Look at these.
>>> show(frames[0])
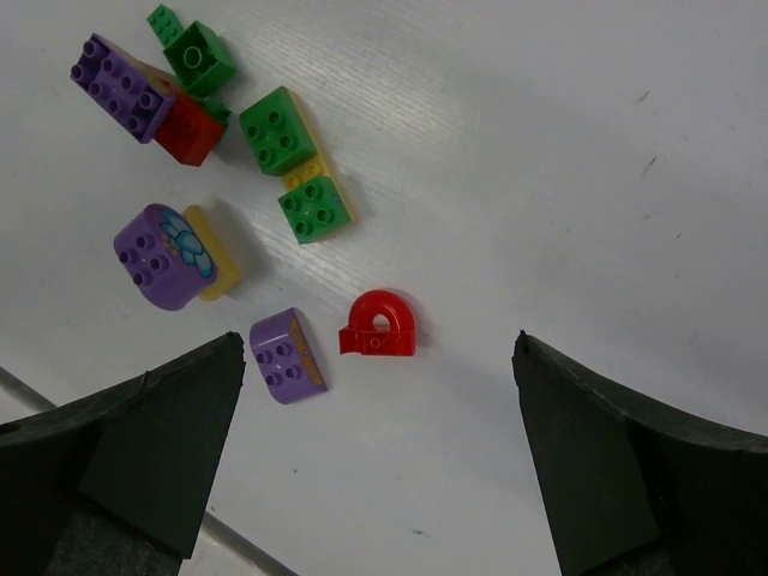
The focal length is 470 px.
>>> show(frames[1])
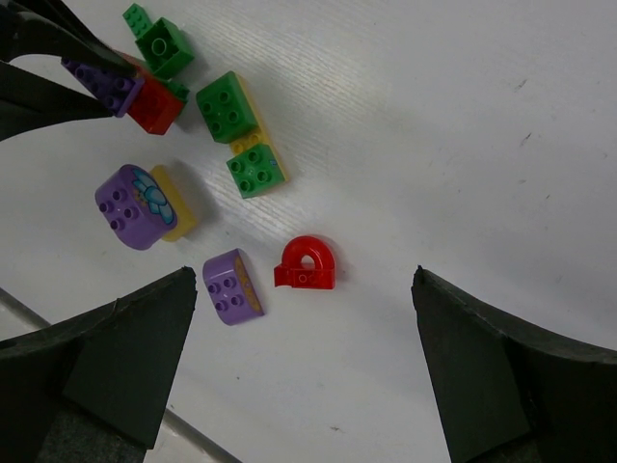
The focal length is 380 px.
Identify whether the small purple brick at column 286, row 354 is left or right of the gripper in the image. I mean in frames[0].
Left.
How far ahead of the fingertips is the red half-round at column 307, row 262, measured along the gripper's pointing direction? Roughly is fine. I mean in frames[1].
About 10 cm.
